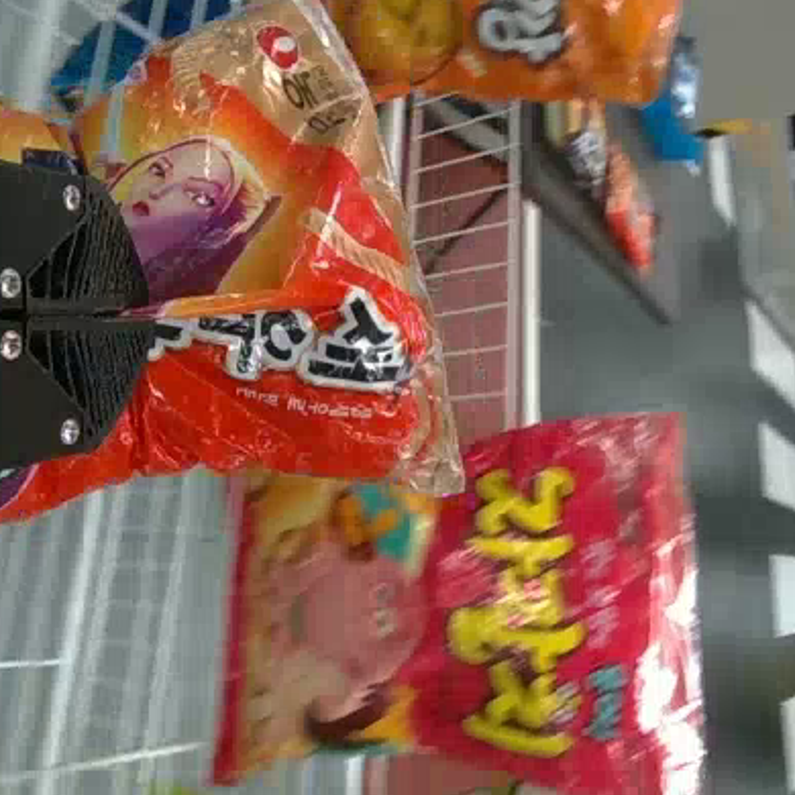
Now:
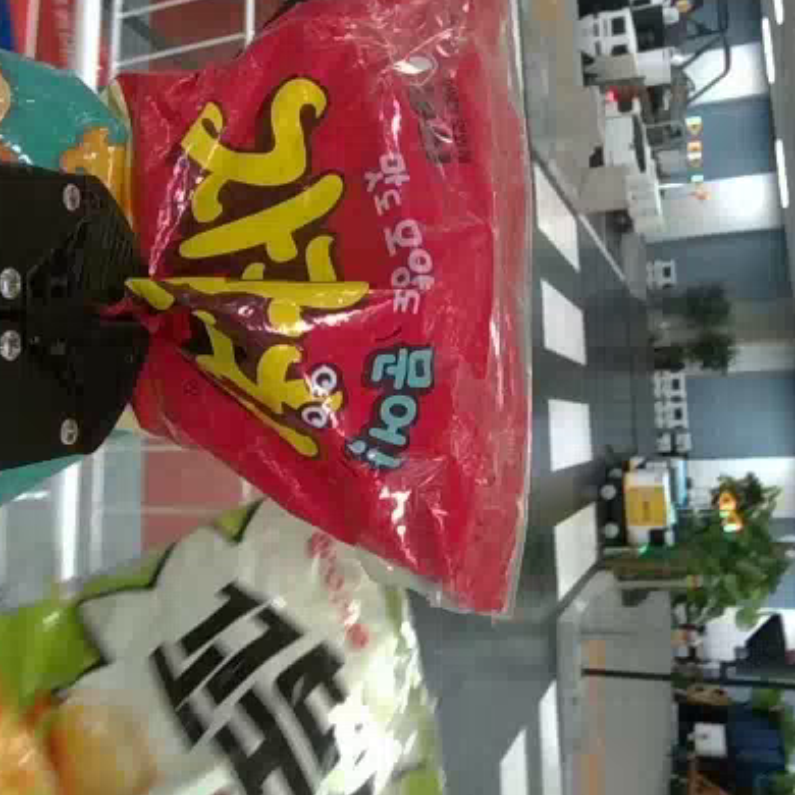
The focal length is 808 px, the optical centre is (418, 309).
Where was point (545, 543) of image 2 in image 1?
[770, 719]
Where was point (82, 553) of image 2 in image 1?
[360, 784]
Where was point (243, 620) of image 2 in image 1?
out of view
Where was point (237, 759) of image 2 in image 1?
out of view
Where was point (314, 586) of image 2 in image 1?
out of view
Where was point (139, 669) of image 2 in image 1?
out of view
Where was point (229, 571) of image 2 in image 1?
out of view
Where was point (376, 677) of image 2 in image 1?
out of view
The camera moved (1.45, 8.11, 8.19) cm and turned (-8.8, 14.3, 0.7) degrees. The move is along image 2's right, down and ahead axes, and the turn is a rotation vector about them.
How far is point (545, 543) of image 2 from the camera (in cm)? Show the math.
Same point in image 1: (770, 719)
Lens distortion: small
With the camera's turn undone = (770, 719) rotated by (8.8, -14.3, -0.7) degrees = (539, 548)
Shift in x = 539 - 545 = -6 px, too small to triangulate
Estimated depth ≈ 521.1 cm
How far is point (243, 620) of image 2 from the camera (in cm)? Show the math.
Same point in image 1: out of view, so can't triangulate
Estimated depth ≈ 28.7 cm
